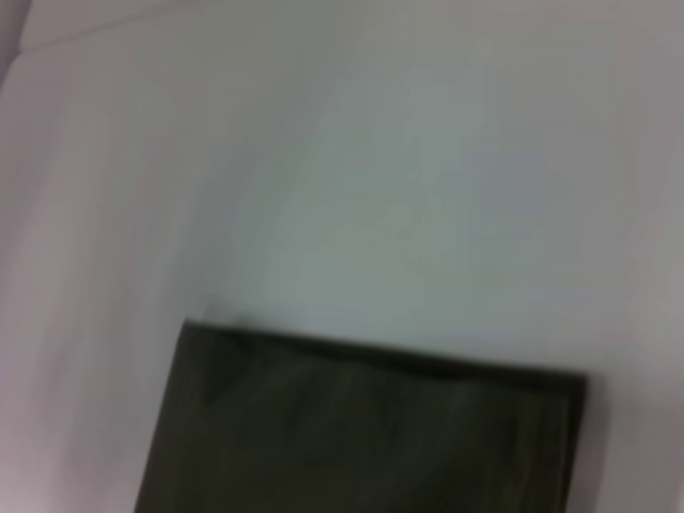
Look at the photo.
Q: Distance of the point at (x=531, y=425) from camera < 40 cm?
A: yes
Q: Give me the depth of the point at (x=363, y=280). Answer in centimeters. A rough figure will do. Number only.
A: 36
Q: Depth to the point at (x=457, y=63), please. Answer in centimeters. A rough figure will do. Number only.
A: 36
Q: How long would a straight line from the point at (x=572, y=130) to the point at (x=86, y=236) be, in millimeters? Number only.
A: 438
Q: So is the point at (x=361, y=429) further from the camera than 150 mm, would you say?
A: yes
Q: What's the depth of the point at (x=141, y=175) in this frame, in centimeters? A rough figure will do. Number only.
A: 55
